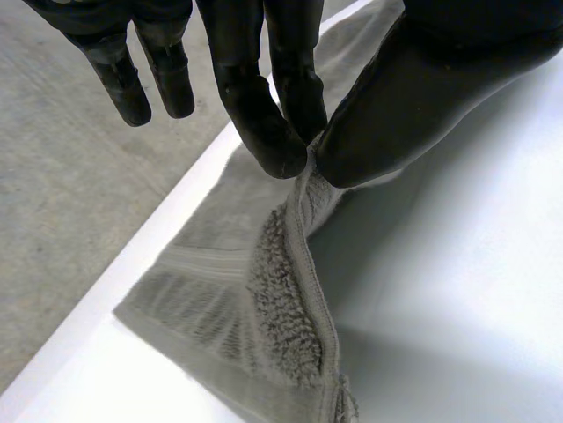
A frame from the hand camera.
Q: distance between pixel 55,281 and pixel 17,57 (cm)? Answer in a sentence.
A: My estimate is 35.8cm.
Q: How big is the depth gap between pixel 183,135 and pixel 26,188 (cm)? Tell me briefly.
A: by 18.8cm
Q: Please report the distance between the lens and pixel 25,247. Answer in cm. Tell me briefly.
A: Estimated at 52.7cm.
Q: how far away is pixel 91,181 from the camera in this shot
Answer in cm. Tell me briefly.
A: Approximately 59.8cm.
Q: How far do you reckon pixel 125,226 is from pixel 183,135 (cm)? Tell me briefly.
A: roughly 22.4cm
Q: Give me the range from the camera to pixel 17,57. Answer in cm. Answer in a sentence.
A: Its depth is about 53.8cm.
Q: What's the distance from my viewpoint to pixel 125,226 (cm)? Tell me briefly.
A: Somewhere near 62.9cm.
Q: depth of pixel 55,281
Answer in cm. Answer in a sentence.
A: It's roughly 55.1cm from the lens.
